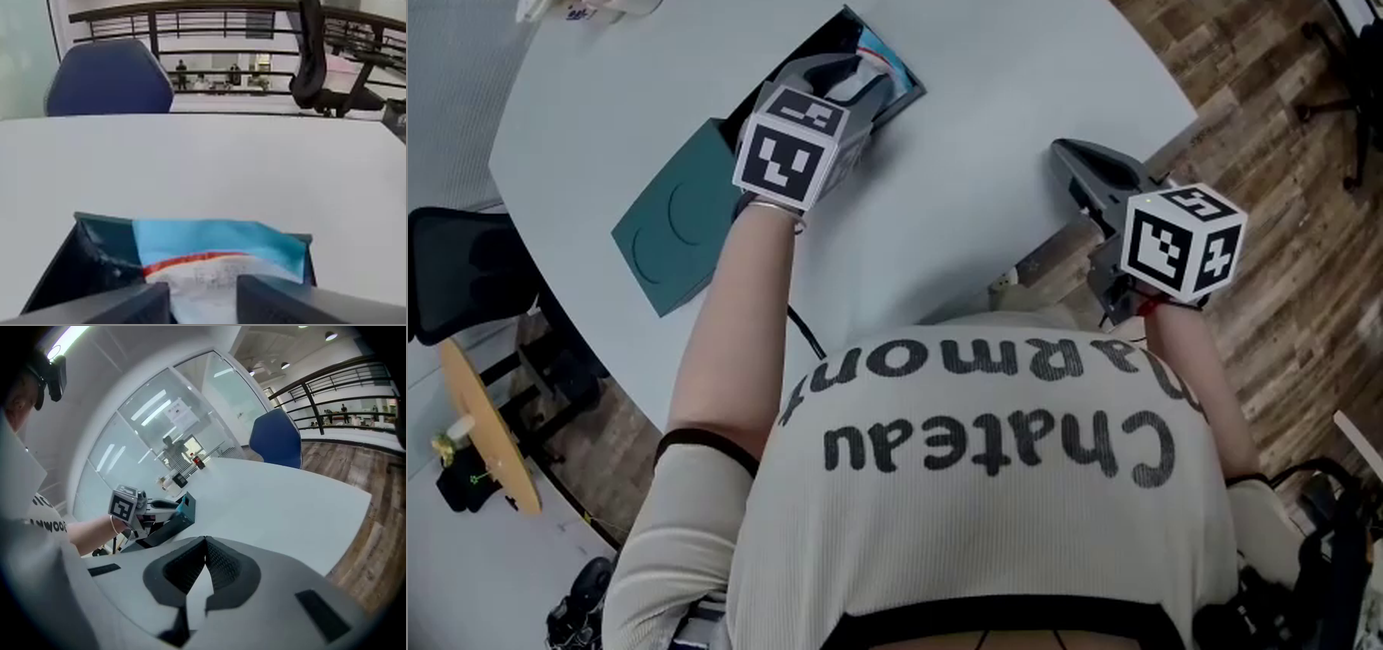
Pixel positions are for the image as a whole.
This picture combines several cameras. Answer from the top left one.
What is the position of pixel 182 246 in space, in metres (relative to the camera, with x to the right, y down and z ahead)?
(-0.009, 0.039, 0.103)

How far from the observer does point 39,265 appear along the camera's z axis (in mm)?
143

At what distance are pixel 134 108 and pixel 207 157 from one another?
0.58 m

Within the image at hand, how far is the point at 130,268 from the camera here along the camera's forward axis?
14.2cm

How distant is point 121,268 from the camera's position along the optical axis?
5.62 inches

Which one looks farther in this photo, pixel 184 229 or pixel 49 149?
pixel 49 149

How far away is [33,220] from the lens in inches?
6.99

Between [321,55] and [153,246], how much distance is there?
1.53 metres

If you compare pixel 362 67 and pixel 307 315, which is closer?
pixel 307 315

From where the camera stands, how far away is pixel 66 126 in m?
0.33

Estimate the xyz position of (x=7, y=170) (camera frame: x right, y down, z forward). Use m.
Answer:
(-0.242, 0.010, 0.237)

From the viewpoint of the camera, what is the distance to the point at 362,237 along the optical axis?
162mm

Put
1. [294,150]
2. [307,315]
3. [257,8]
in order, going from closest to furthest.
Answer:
[307,315], [294,150], [257,8]

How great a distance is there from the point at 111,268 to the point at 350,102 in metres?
1.64

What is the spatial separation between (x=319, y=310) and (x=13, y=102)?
179.4 centimetres

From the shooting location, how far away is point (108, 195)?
0.21 m

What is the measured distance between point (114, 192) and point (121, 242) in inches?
3.58

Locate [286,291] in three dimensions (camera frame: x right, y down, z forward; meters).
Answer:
(0.033, 0.050, 0.081)

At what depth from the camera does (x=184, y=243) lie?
0.338 ft

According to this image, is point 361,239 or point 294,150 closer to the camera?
point 361,239

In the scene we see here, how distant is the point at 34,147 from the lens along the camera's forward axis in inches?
11.05

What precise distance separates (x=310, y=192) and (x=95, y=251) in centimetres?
18.6

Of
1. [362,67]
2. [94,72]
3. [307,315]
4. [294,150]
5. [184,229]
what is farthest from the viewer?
[362,67]
